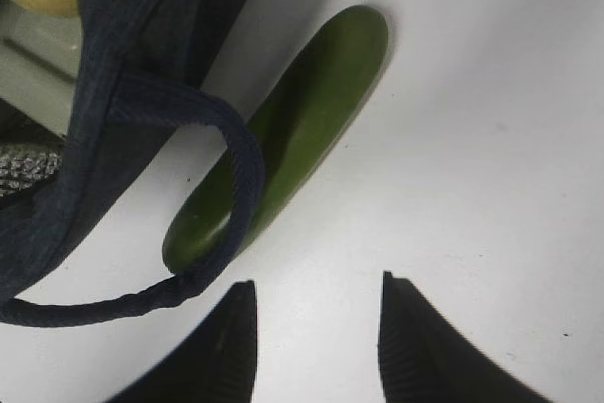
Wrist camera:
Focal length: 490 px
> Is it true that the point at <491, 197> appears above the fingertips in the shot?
yes
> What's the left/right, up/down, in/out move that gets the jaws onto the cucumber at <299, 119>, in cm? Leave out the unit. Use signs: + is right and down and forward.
-0.6, -1.5, 13.7
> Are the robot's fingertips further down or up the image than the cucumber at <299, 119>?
down
